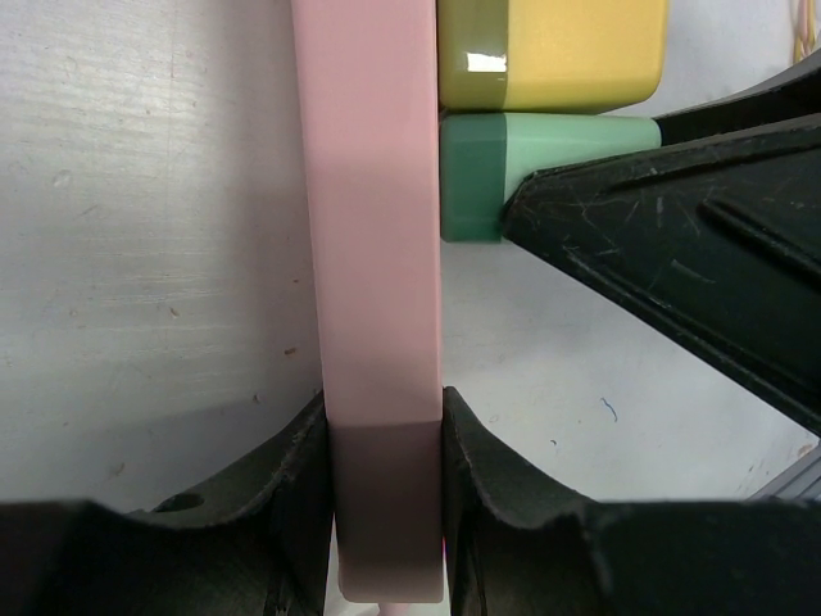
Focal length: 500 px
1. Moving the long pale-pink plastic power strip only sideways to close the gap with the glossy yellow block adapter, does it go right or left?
Right.
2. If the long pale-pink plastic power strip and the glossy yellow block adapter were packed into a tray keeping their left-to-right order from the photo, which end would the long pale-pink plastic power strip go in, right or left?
Left.
